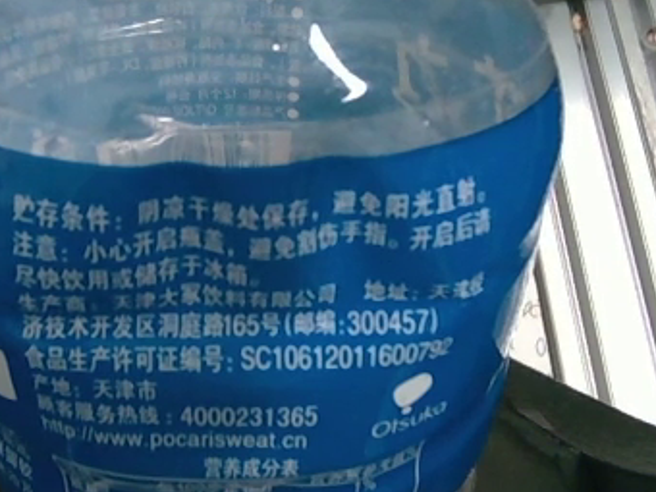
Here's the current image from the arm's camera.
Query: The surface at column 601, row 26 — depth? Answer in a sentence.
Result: The range from the camera to the surface at column 601, row 26 is 40.1 centimetres.
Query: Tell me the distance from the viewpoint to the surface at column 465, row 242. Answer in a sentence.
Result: The z-distance from the camera to the surface at column 465, row 242 is 5.9 centimetres.
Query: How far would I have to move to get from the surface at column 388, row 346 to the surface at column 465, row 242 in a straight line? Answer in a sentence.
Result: The surface at column 465, row 242 lies at a distance from the surface at column 388, row 346 of about 1.0 centimetres.
